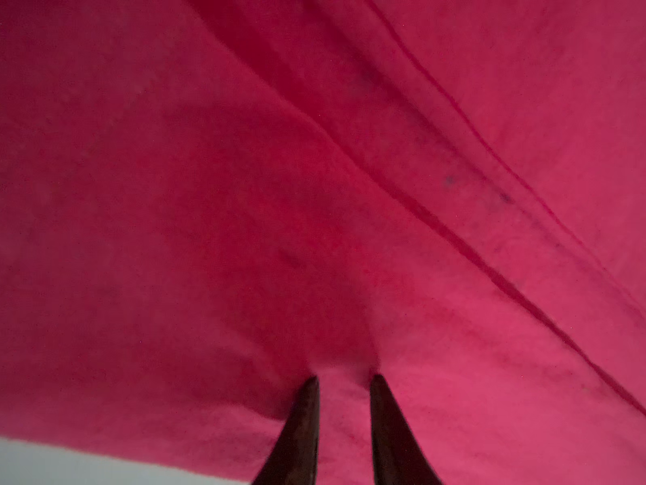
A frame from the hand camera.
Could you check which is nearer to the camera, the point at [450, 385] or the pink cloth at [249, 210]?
pink cloth at [249, 210]
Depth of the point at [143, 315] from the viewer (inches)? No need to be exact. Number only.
3
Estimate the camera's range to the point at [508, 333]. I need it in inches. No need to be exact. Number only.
4
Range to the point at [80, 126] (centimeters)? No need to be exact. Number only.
7
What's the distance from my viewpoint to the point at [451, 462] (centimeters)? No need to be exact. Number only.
13
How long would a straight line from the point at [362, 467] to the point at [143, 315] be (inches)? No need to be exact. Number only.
4
